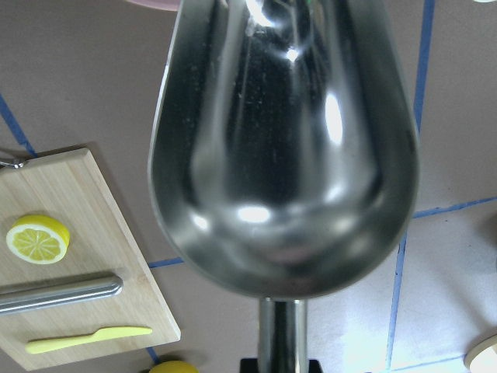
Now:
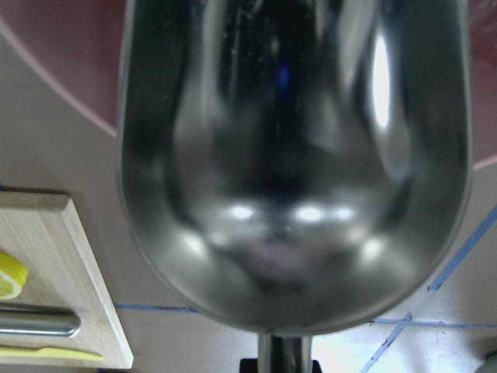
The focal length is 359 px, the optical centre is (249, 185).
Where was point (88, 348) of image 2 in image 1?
[136, 321]
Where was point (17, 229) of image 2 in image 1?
[53, 185]
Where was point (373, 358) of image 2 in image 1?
[397, 273]
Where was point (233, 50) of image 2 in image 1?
moved
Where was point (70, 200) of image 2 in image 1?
[89, 150]
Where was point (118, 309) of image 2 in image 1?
[152, 269]
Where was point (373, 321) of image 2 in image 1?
hidden
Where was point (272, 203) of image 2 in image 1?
moved
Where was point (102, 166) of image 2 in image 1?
[106, 110]
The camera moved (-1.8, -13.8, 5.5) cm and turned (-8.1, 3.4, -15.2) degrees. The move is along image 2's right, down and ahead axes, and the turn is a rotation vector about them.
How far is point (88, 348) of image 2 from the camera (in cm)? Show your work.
In image 1: (136, 321)
Lens distortion: small
Corrected for the turn = (136, 321) rotated by (8.1, -3.4, 15.2) degrees = (92, 232)
Shift in y = 232 - 348 = -116 px
Pixels from centre = 232 - 185 = 47 px
Depth = (focal length * move down - pixels from centre * move ahead) / shift = (359 * (-13.8) - 47 * 5.5) / (-116) = (-4954.2 - 258.5) / (-116) = -5212.7 / (-116) = 44.9 cm
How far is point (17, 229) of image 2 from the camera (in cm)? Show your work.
In image 1: (53, 185)
Lens distortion: small
Corrected for the turn = (53, 185) rotated by (8.1, -3.4, 15.2) degrees = (34, 76)
Shift in y = 76 - 229 = -153 px
Pixels from centre = 76 - 185 = -109 px
Depth = (focal length * move down - pixels from centre * move ahead) / shift = (359 * (-13.8) - (-109) * 5.5) / (-153) = (-4954.2 - (-599.5)) / (-153) = -4354.7 / (-153) = 28.5 cm
